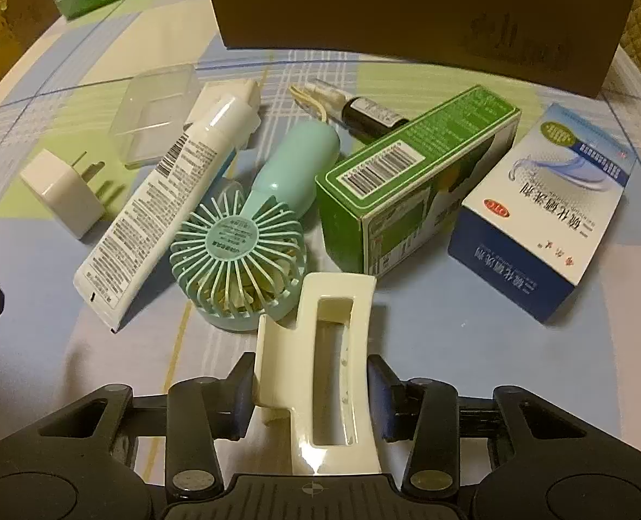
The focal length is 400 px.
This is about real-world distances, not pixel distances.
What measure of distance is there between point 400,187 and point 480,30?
0.200 m

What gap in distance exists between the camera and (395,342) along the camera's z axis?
0.182 m

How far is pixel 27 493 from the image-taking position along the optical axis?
4.3 cm

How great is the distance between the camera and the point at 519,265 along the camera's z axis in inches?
6.54

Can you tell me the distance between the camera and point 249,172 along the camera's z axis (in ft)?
0.814

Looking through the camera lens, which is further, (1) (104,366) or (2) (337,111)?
(2) (337,111)

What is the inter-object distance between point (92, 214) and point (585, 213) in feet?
0.912

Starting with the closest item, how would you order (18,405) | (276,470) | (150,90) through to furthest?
(276,470) < (18,405) < (150,90)

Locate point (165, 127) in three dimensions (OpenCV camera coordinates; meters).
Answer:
(-0.118, -0.101, 0.282)

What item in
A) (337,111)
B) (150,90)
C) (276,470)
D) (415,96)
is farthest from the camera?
(150,90)

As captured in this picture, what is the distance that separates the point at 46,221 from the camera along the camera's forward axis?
9.68 inches

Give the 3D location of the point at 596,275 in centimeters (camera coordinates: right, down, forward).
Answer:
(15.4, 0.8, 18.9)

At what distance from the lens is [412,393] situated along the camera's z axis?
0.326ft

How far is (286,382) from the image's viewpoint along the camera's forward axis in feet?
0.439

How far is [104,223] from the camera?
0.238 m

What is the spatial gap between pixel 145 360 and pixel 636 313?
0.264 meters

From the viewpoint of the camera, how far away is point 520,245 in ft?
0.520

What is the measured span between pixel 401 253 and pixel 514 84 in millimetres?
204

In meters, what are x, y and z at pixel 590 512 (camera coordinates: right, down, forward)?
(0.041, 0.038, 0.042)

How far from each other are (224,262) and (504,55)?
0.878 feet

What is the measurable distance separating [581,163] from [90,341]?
0.924ft

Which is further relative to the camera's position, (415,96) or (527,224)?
(415,96)

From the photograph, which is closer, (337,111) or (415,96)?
(337,111)
